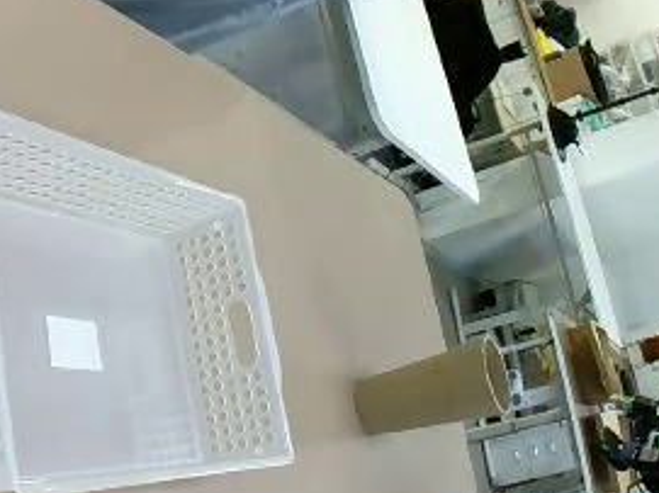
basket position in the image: (98,307)
